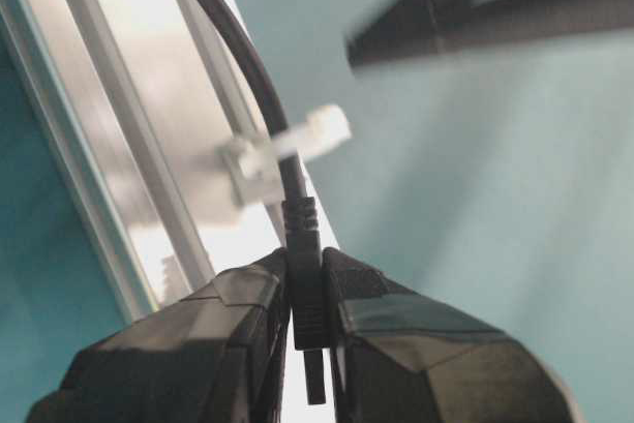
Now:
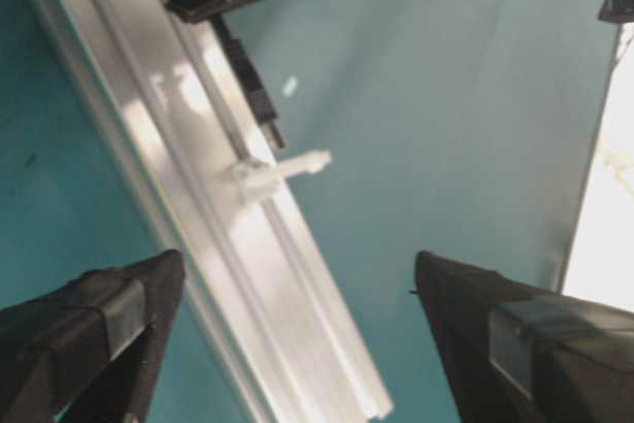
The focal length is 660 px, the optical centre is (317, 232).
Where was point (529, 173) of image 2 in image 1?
out of view
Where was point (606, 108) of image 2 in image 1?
out of view
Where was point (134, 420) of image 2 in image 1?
on the gripper
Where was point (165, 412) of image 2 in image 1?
out of view
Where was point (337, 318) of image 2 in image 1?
out of view
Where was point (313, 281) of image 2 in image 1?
out of view
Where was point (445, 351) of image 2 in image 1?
on the gripper
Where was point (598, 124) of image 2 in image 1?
out of view
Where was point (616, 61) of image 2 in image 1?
out of view
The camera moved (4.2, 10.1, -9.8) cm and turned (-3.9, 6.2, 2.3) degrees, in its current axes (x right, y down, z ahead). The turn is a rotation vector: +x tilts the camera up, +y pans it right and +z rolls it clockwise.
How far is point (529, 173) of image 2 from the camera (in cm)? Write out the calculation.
In image 1: out of view, so can't triangulate
Estimated depth ≈ 46.5 cm
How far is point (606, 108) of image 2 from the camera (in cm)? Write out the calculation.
In image 1: out of view, so can't triangulate
Estimated depth ≈ 54.3 cm
